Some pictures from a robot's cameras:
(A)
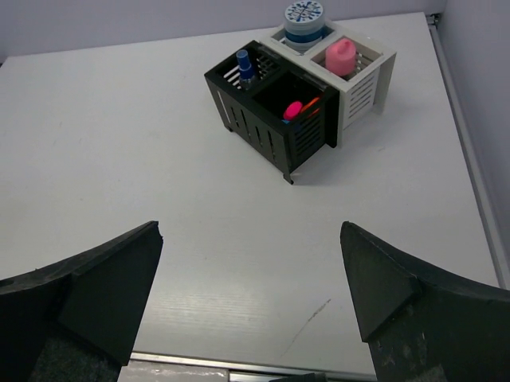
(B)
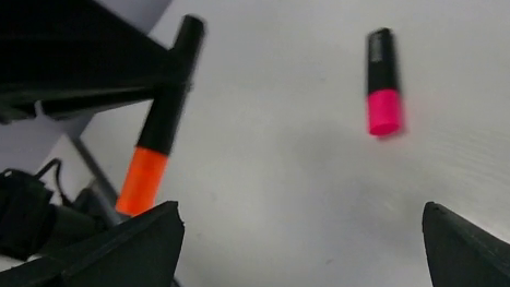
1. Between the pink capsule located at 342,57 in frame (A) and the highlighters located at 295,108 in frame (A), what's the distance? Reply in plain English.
Somewhere around 9.7 cm.
